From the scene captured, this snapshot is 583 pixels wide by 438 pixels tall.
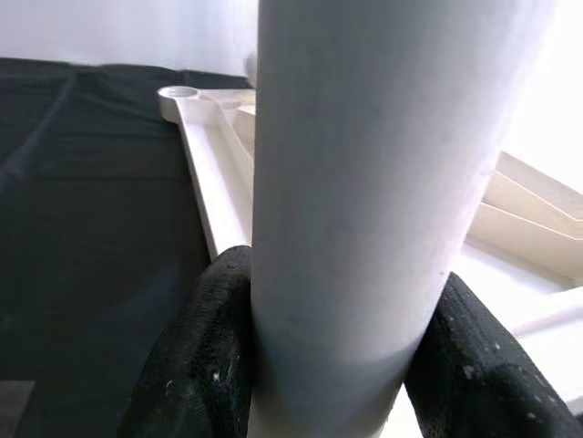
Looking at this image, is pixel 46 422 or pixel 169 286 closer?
pixel 46 422

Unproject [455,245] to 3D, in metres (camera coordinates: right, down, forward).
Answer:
(0.026, 0.005, 0.057)

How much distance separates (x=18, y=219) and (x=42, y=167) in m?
0.068

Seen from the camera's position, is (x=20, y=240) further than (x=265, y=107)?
Yes

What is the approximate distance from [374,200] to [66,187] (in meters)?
0.319

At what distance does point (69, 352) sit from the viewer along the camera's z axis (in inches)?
7.98

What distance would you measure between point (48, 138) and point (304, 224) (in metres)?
0.389

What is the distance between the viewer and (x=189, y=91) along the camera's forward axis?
0.461 metres

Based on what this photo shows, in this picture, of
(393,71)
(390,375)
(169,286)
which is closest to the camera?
(393,71)

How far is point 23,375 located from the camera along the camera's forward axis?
0.627 feet

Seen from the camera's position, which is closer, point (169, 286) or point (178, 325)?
point (178, 325)

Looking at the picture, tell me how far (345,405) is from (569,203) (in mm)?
323

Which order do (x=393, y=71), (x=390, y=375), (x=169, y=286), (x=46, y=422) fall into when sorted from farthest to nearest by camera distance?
(x=169, y=286) → (x=46, y=422) → (x=390, y=375) → (x=393, y=71)

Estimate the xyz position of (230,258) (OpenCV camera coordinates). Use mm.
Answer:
(-13, 9, 80)

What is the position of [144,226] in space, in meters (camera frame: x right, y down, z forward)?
(-0.111, 0.009, 0.279)

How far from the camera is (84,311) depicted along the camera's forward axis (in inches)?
8.70

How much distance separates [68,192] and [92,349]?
148mm

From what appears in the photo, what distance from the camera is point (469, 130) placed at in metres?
0.049

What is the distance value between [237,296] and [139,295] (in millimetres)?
189

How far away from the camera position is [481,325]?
64 millimetres

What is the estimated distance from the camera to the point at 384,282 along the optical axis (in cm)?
5.4

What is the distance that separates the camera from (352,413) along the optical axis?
6.8cm

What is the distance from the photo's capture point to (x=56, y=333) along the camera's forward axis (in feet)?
0.687
